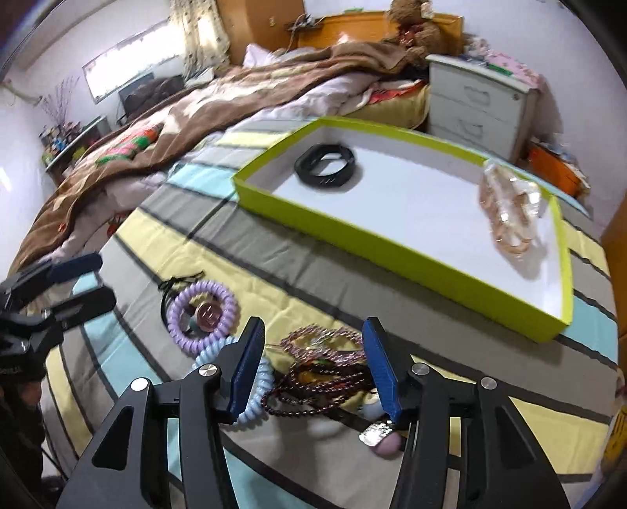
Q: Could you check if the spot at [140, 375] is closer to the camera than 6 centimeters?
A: no
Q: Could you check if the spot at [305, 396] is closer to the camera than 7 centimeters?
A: no
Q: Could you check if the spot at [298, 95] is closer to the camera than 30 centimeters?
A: no
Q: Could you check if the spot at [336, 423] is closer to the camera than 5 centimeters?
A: no
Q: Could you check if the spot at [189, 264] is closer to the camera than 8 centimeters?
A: no
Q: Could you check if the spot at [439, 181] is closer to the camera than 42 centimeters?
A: yes
